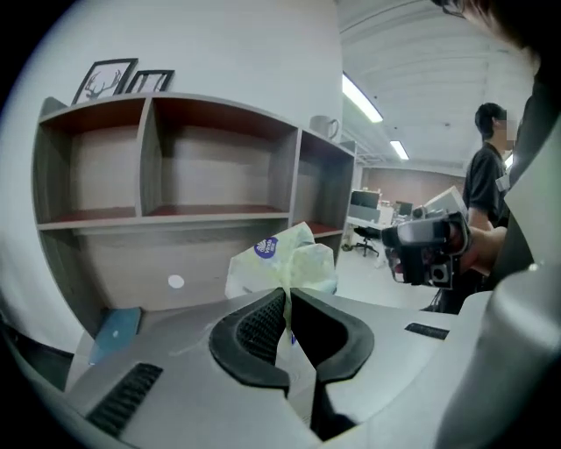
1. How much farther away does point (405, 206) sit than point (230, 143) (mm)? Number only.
2843
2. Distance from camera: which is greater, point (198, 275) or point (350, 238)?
point (350, 238)
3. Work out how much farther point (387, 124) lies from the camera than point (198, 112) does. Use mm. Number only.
1806
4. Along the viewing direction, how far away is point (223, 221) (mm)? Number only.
351
